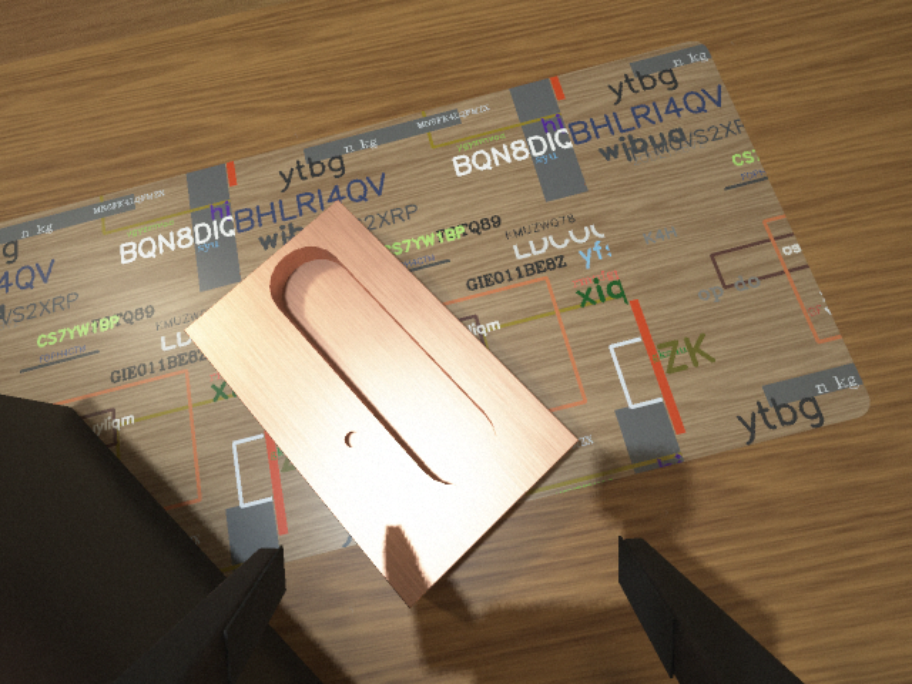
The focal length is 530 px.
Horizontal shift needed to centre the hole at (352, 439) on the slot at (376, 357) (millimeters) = 44
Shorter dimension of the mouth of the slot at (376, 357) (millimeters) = 42
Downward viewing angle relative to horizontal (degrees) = 74
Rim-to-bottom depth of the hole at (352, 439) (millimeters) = 6
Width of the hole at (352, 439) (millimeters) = 8
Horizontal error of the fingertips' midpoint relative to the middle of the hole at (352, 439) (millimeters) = 74
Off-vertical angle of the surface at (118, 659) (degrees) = 0
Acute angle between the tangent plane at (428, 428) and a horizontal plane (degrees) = 0
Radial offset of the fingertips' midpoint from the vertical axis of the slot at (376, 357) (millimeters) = 100
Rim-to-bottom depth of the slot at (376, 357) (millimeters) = 18
